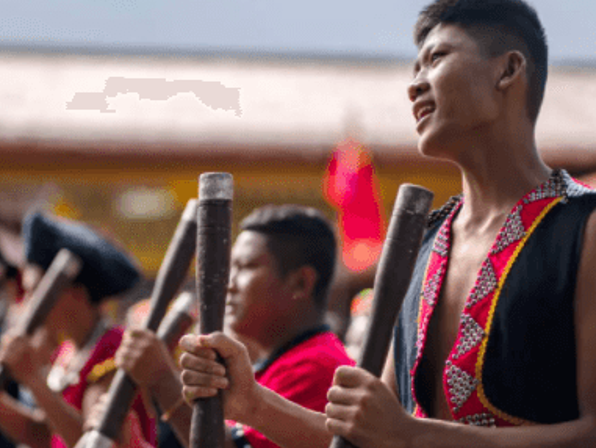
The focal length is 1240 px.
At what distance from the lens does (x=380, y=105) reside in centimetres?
1998

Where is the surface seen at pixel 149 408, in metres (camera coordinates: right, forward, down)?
(-0.44, 3.67, 0.55)

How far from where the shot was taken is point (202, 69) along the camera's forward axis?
20935mm

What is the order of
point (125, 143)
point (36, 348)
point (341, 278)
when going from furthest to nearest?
point (125, 143) → point (341, 278) → point (36, 348)

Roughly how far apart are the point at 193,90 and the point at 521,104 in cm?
1802

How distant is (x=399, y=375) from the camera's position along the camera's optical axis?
2066mm

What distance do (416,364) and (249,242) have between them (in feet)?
3.71

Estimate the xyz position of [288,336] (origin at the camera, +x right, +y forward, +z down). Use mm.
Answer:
(-23, 2961, 266)

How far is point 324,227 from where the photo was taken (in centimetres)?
310

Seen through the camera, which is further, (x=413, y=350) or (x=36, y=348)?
(x=36, y=348)

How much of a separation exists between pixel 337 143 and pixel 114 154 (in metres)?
2.67

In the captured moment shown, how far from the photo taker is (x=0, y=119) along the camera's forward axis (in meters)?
17.7

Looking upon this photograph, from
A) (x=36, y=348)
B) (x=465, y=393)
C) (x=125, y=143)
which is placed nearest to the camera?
(x=465, y=393)

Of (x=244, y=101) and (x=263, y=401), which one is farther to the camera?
(x=244, y=101)

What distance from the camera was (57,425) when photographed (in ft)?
11.7

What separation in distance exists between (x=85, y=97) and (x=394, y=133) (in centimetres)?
502

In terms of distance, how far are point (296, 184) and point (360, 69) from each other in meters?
6.74

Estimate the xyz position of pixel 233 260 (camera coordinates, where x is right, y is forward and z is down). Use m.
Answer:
(-0.16, 3.02, 0.09)

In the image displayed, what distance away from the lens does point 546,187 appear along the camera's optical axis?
190 cm

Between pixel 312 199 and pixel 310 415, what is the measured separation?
13.6 meters

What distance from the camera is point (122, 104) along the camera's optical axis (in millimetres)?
18850

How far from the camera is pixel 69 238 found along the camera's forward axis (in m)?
4.01

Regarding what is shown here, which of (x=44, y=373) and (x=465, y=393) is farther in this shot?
(x=44, y=373)
